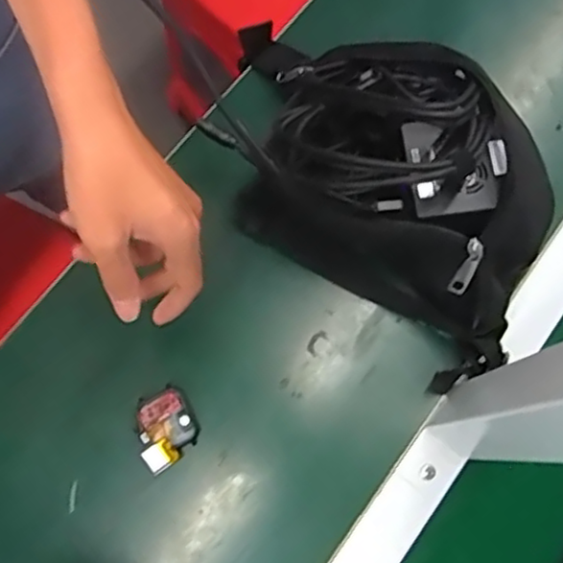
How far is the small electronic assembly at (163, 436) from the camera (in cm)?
49.3
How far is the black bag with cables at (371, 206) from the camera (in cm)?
50.0
